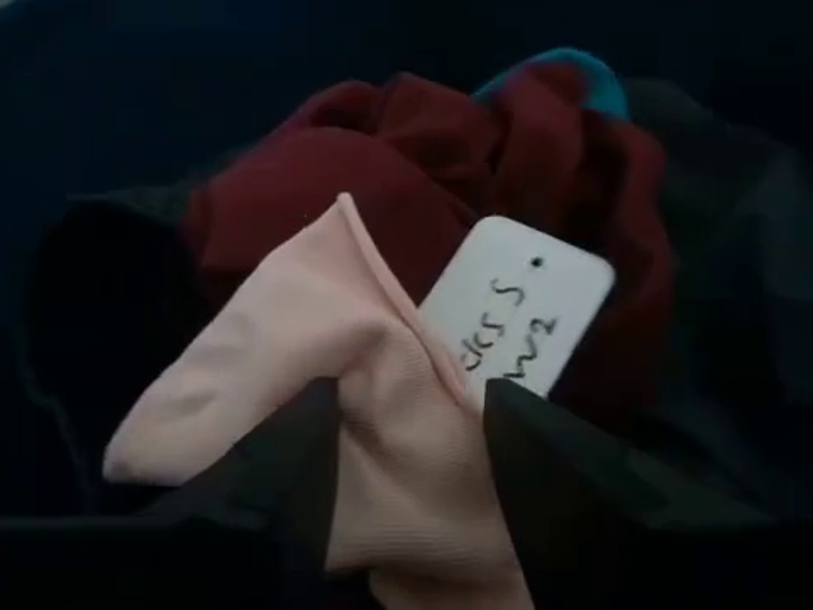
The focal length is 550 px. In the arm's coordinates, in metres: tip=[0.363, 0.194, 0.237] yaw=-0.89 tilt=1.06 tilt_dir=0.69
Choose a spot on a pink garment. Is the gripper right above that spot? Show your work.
Pink garment: at (381, 405)
Going straight down, the gripper lands at: (415, 407)
Error right in the picture ≈ -0.008 m
Error up in the picture ≈ 0.000 m
Picture right, in the arm's axes = (cos(yaw), sin(yaw)) = (cos(-0.89), sin(-0.89)) = (0.629, -0.777)
Picture up, in the arm's axes = (-sin(yaw), cos(yaw)) = (0.777, 0.629)
Move = error right · picture right + error up · picture up = -0.008 · (0.629, -0.777) + 0.000 · (0.777, 0.629) = (-0.005, 0.006) m
New position = tip + move = (0.363, 0.194) + (-0.005, 0.006) = (0.358, 0.200) m
Distance to move = √((-0.005)² + 0.006²) = 0.008 m
Lined up (within 0.02 m)? 0.008 < 0.02, so yes
